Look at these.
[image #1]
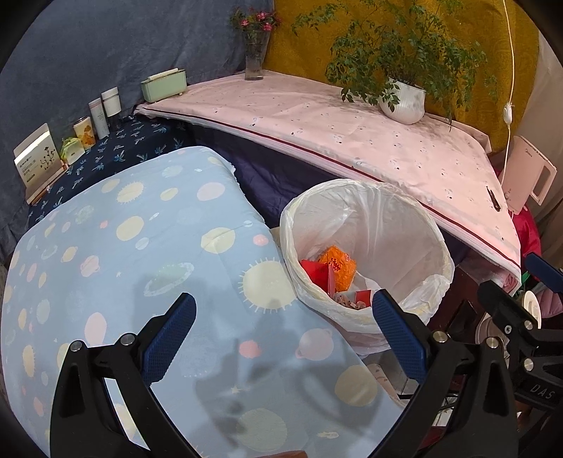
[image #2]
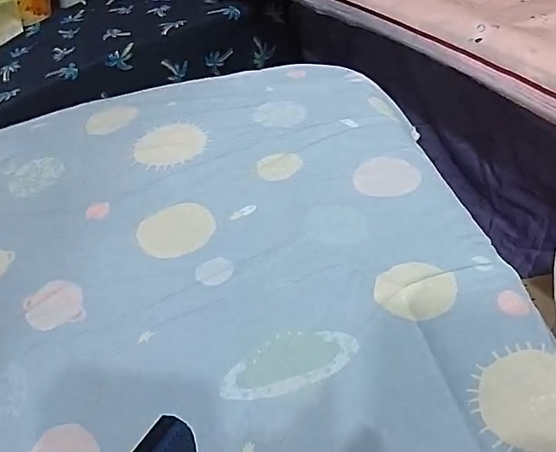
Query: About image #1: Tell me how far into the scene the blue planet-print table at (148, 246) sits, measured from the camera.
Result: 26.4 cm or so.
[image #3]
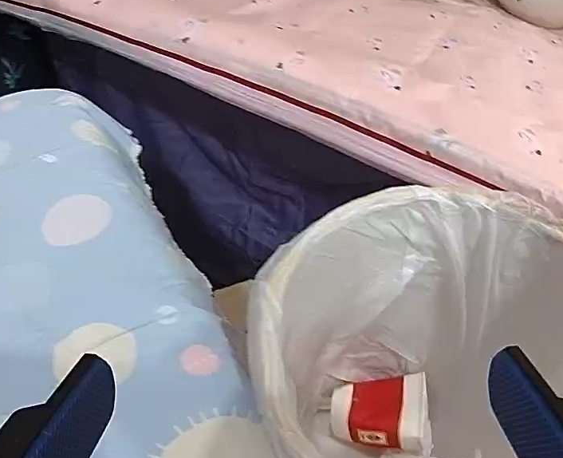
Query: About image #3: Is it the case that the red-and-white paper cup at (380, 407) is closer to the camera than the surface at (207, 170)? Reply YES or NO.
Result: YES
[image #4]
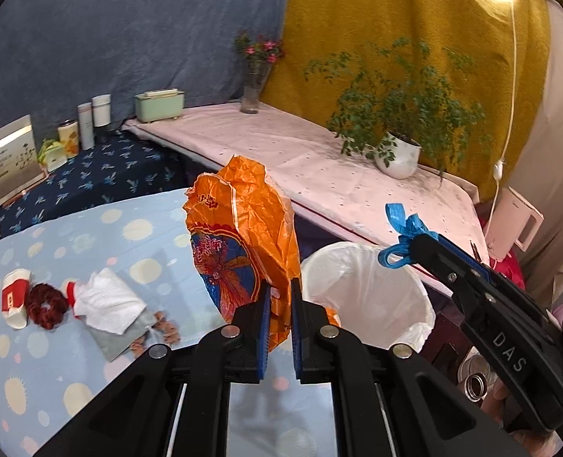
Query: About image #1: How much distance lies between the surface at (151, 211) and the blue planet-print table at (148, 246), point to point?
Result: Just about 7.8 cm.
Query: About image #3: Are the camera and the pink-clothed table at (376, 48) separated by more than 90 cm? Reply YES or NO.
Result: NO
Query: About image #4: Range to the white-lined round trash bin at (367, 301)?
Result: Around 50.2 cm.
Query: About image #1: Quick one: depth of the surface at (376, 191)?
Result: Approximately 34.9 cm.
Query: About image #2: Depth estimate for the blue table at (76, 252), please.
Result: That's 34.5 cm.
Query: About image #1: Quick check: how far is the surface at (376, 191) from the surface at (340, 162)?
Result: About 8.7 cm, straight-line.
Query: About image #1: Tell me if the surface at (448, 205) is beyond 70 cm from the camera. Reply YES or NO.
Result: NO
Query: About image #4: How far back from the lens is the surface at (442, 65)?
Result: Estimated at 57.9 cm.
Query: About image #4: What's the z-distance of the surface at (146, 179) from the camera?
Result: I'd estimate 70.4 cm.
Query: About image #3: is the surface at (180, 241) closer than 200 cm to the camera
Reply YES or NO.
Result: YES
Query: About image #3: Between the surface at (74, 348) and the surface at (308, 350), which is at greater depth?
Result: The surface at (308, 350) is farther.
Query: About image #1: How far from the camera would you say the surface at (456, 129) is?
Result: Looks like 60.4 cm.
